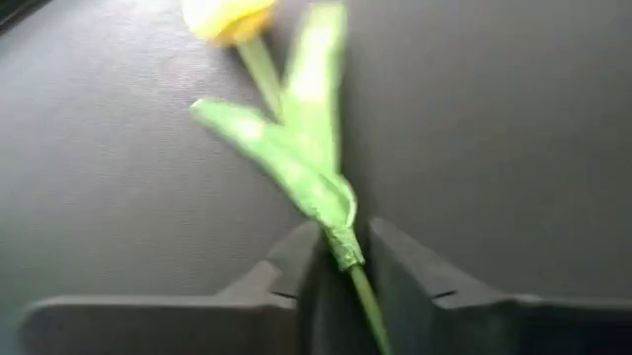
Locate the yellow plastic tulip and estimate the distance from the camera (cm).
Answer: (341, 232), 10 centimeters
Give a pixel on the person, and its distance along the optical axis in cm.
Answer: I can't find the person in this picture.
